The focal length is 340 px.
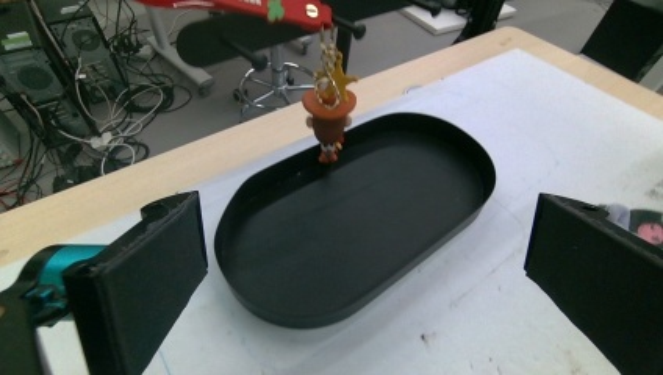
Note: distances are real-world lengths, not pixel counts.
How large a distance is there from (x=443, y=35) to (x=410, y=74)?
5.505ft

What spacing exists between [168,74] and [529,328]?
1.725m

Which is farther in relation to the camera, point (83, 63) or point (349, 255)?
point (83, 63)

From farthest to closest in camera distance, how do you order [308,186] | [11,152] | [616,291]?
[11,152] → [308,186] → [616,291]

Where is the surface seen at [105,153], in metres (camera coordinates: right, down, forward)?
(-0.815, -0.122, 1.214)

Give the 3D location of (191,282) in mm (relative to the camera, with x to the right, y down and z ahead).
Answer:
(-36, 24, 87)

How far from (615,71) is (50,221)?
2.305 meters

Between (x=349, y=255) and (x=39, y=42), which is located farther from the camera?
(x=39, y=42)

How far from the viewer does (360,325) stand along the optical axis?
272 mm

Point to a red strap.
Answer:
(235, 5)

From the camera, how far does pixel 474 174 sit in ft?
1.257

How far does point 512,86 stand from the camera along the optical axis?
0.509 m

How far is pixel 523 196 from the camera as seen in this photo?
1.212 feet

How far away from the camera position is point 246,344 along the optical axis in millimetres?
258

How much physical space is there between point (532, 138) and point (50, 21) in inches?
60.42

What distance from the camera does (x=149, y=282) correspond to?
6.8cm

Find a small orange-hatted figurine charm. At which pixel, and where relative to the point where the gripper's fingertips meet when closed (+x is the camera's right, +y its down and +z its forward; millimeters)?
[329, 117], offset (-11, -59, 139)

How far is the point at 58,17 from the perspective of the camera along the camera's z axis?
1.190m

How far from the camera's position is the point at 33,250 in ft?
1.003
